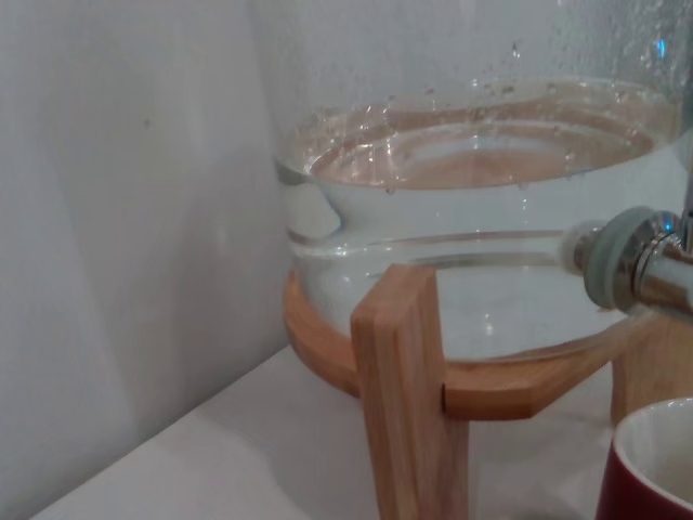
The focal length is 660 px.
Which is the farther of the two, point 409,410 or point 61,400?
point 61,400

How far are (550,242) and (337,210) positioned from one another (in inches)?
2.58

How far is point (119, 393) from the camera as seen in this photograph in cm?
35.7

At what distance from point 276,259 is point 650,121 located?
26.3 cm

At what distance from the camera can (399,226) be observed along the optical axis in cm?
19.8

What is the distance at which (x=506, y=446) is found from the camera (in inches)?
12.66

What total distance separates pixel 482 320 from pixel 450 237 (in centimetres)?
2.9

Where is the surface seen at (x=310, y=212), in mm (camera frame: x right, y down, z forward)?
(-10, -17, 221)

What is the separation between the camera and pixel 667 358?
0.954 ft

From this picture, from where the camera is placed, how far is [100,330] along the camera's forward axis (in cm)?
34.0

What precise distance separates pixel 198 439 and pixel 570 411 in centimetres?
19.4

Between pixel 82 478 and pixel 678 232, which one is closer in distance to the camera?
pixel 678 232

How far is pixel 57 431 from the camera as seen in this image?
1.102 ft

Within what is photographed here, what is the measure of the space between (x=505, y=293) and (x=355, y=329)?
0.054 metres

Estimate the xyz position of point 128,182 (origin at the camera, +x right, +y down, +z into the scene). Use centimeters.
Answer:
(-10.5, -4.0, 33.1)

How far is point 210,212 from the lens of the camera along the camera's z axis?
0.373 metres

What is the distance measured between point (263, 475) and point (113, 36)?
0.723ft

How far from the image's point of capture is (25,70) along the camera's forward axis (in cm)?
28.4

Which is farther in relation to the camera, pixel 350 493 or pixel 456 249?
pixel 350 493

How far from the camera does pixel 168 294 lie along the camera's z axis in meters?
0.365

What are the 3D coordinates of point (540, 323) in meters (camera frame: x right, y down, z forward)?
(0.062, 0.019, 0.205)
